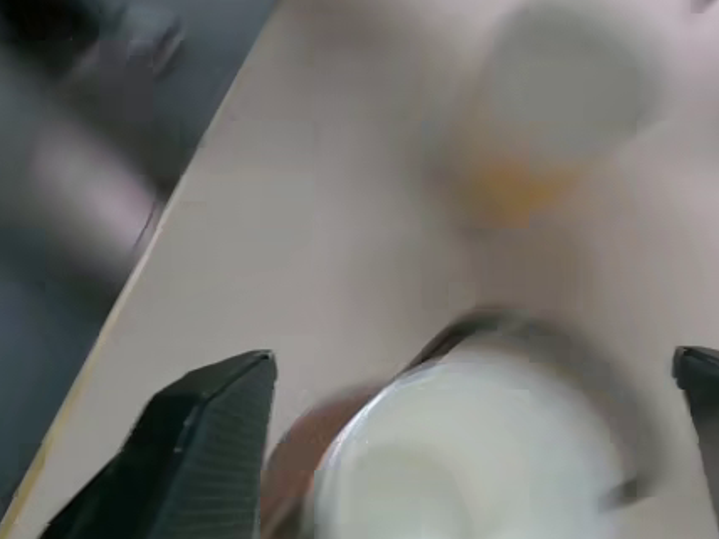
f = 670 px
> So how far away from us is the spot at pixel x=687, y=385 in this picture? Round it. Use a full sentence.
The spot at pixel x=687, y=385 has a depth from the camera of 9 cm.
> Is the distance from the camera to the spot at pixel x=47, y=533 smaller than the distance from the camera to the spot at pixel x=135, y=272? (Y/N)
Y
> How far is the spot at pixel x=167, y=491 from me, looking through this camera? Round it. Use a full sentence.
The camera depth at the spot at pixel x=167, y=491 is 6 cm.
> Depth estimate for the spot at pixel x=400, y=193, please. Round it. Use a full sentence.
The camera's distance to the spot at pixel x=400, y=193 comes out to 31 cm.
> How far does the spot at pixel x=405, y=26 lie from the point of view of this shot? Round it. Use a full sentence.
The camera's distance to the spot at pixel x=405, y=26 comes out to 35 cm.
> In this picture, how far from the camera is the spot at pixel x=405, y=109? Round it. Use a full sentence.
The spot at pixel x=405, y=109 is at a depth of 33 cm.
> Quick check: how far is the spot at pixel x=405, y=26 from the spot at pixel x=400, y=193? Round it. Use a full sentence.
As the crow flies, the spot at pixel x=405, y=26 to the spot at pixel x=400, y=193 is 10 cm.
